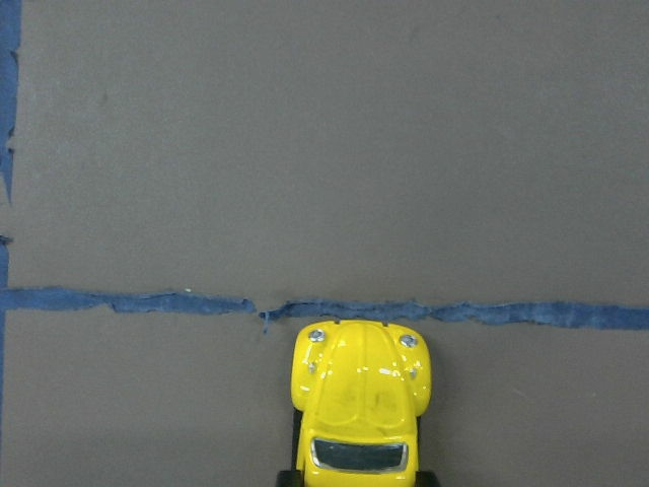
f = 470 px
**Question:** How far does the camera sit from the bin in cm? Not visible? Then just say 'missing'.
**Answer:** missing

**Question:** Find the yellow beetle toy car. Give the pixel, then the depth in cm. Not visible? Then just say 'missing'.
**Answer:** (361,406), 14.2 cm

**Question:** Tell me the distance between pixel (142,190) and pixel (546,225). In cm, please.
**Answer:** ~15.7 cm

